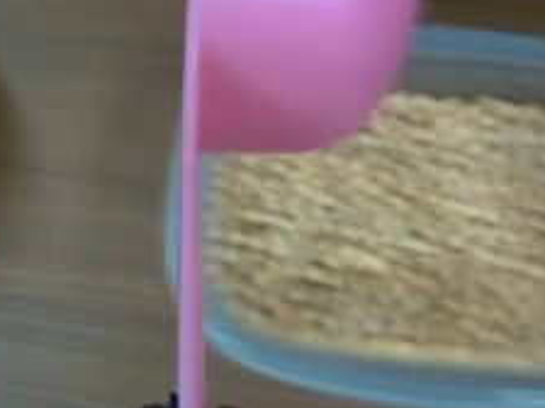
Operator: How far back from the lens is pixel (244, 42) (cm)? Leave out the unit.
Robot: 10.0
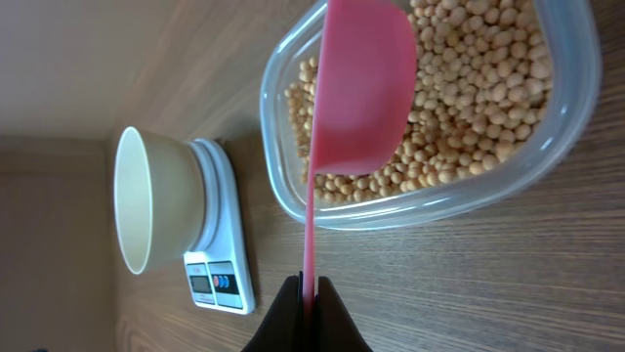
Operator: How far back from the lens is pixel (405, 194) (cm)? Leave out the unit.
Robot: 13.7
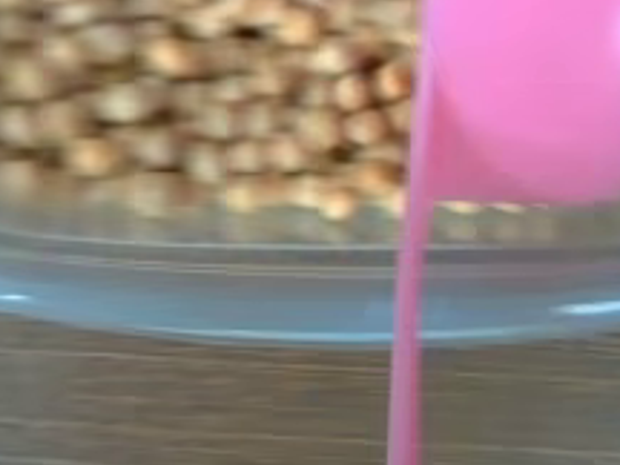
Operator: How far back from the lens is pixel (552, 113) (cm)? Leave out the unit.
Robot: 10.7
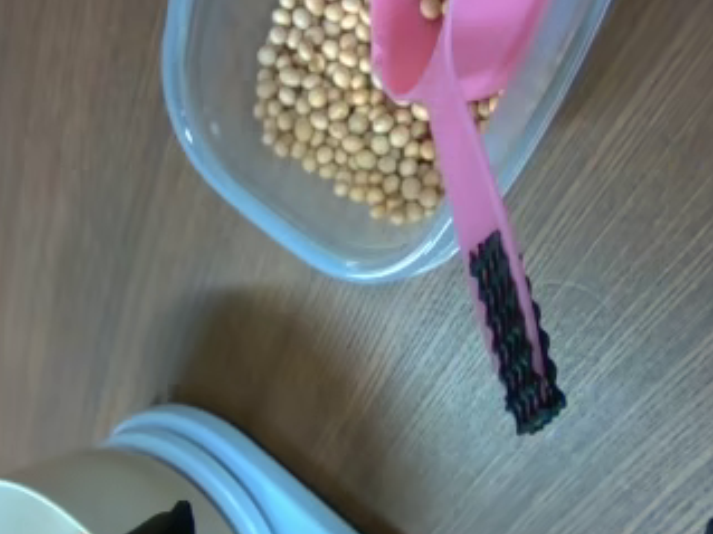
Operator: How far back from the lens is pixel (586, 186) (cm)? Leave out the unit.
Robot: 24.5
